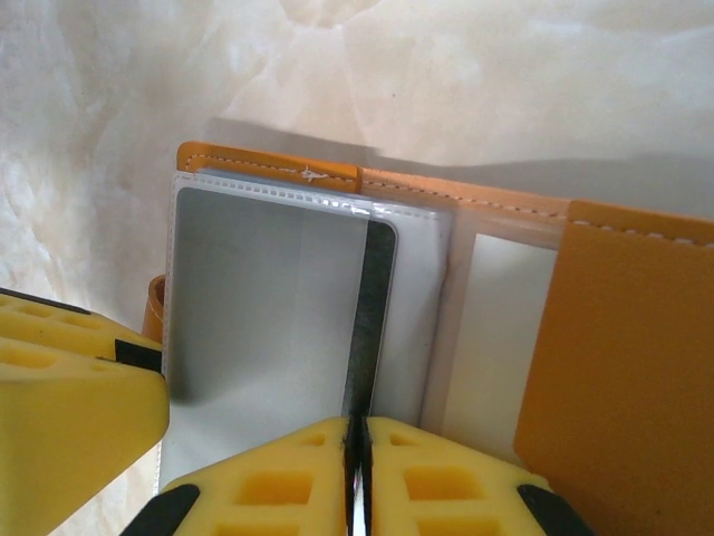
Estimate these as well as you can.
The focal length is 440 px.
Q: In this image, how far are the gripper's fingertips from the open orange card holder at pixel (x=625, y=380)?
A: 0.053 meters
